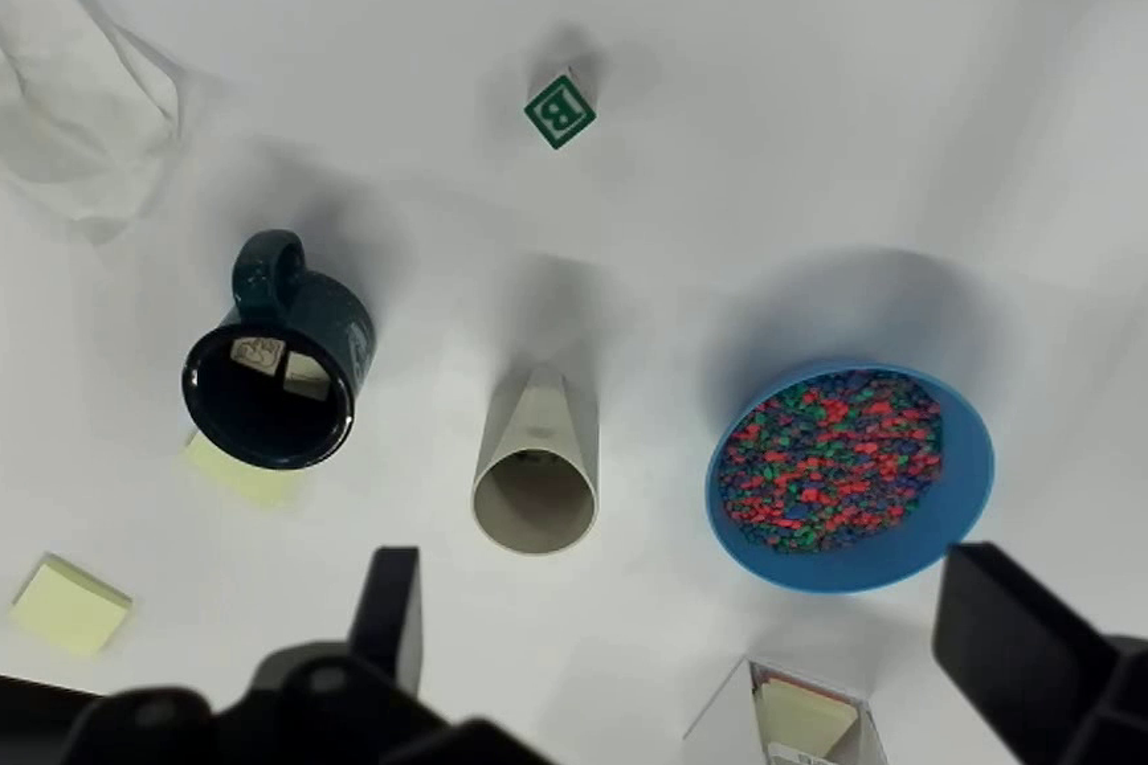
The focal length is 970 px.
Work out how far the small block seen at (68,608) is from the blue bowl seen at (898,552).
Around 65.7 cm.
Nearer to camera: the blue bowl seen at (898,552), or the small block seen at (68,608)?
The blue bowl.
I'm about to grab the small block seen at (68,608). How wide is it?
Around 7.9 cm.
